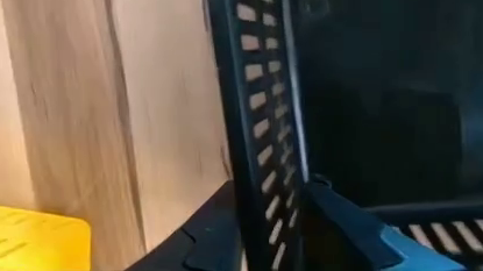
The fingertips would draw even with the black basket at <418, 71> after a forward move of 3.1 centimeters.
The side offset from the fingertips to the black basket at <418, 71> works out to 5.0 centimeters right.
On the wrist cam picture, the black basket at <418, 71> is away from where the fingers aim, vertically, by 2.9 centimeters up.
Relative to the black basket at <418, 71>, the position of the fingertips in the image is lower.
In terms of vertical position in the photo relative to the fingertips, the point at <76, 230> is further down.
